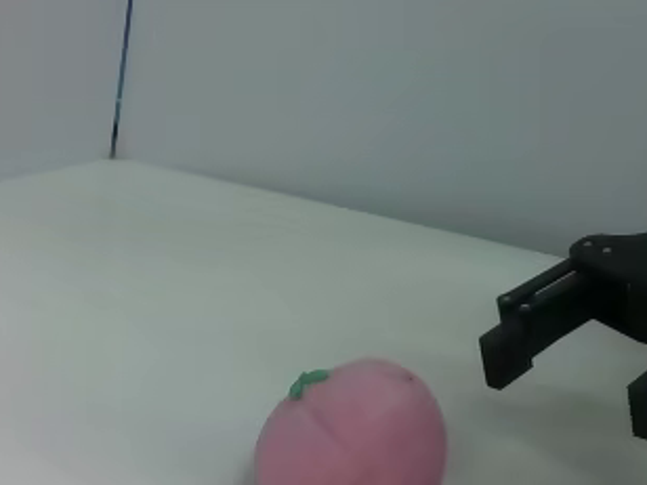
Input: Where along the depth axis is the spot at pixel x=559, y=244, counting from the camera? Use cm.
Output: 81.0
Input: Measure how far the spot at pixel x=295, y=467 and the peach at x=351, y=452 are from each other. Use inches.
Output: 0.8
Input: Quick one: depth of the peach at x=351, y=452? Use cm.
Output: 37.5
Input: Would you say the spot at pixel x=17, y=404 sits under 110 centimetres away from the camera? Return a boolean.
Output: true
